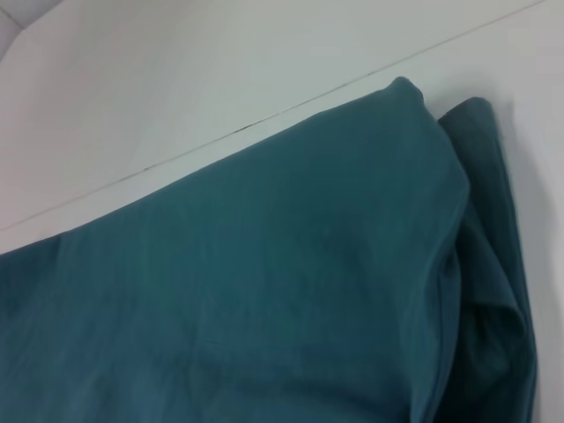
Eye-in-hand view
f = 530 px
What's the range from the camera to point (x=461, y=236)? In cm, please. It's roughly 25.5 centimeters from the lens.
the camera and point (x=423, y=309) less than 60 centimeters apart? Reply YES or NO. YES
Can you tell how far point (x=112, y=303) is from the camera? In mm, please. Around 391 millimeters.
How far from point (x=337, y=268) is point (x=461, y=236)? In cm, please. Straight line: 6.6 centimeters.
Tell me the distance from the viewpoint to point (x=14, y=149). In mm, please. Its depth is about 733 millimeters.
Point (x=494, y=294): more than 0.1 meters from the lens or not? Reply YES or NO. YES
